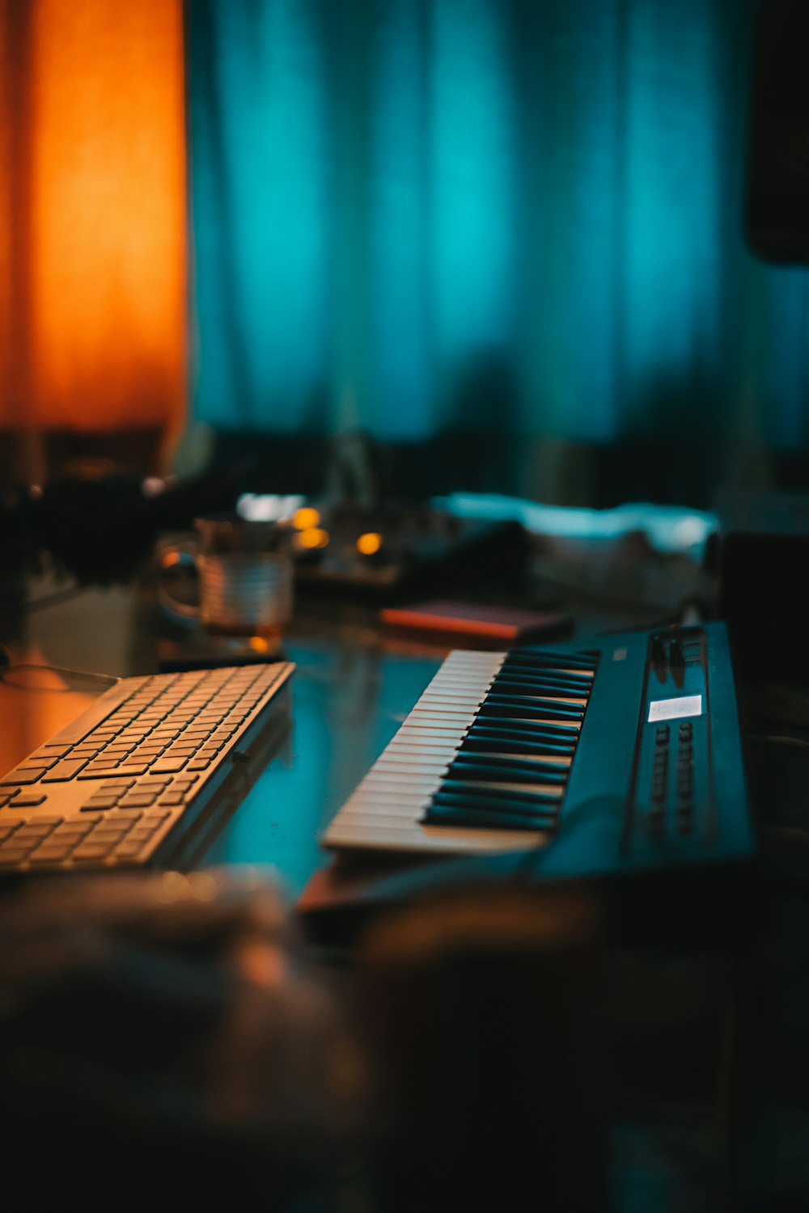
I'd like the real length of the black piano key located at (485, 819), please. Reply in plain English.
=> My estimate is 0.08 meters.
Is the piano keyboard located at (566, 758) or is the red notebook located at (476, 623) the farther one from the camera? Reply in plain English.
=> The more distant is the red notebook.
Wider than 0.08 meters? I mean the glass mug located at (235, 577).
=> Yes.
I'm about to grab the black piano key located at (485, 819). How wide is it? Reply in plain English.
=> 0.01 meters, roughly.
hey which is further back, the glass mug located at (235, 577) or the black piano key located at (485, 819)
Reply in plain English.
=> It's the glass mug.
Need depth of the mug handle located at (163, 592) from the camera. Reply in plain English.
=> It's 1.52 meters away.
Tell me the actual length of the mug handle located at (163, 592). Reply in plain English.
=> 0.07 meters end to end.
